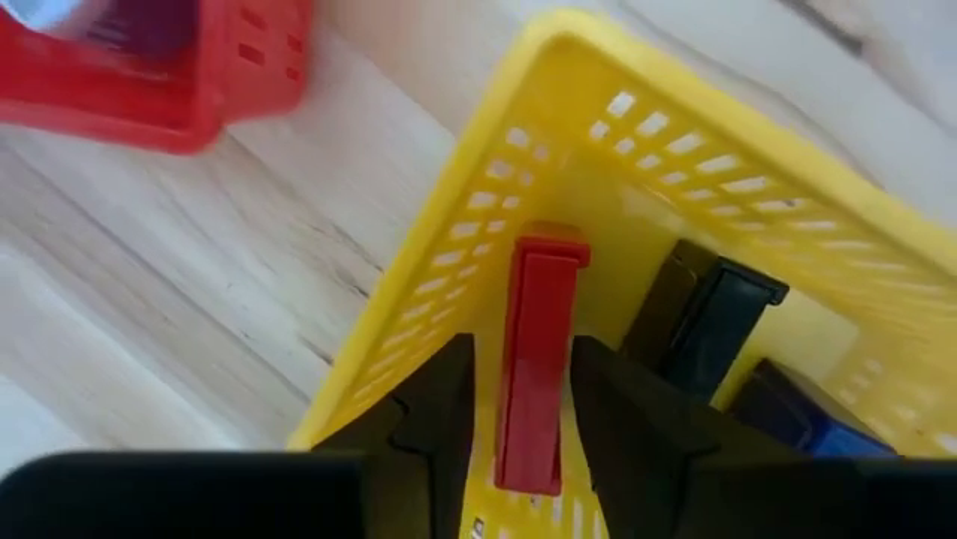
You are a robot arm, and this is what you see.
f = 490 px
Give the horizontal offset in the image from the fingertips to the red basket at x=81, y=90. left: 9.8 centimeters
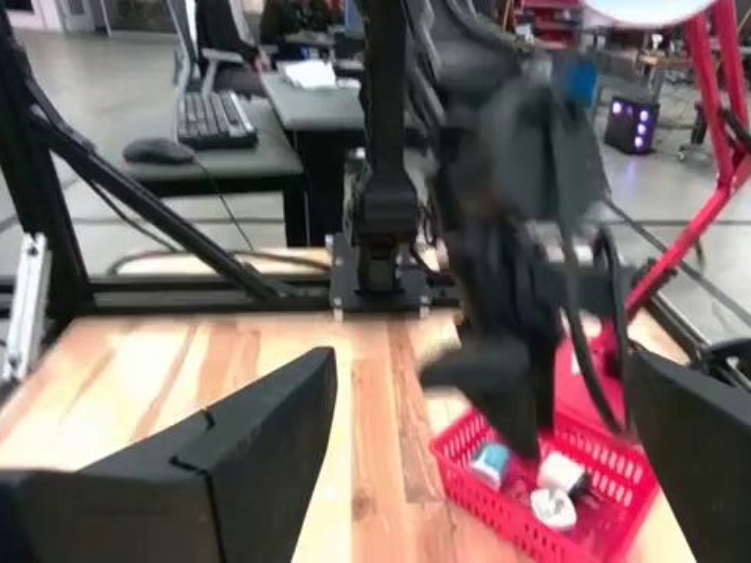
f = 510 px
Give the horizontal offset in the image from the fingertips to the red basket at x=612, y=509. right: 13.1 centimeters
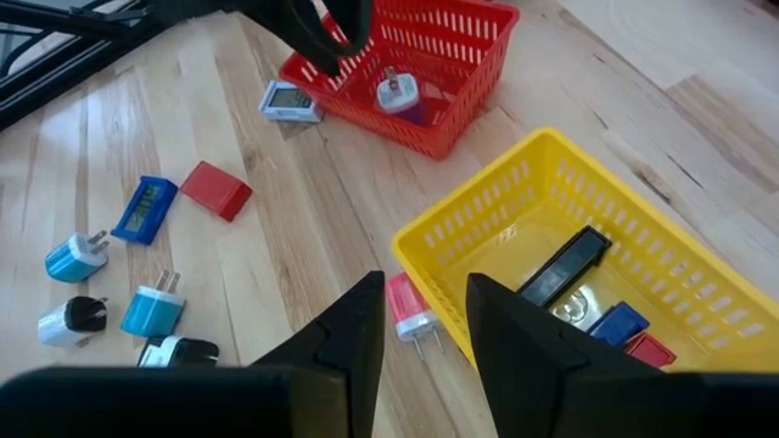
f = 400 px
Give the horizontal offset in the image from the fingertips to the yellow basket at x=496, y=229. right: 5.8 centimeters
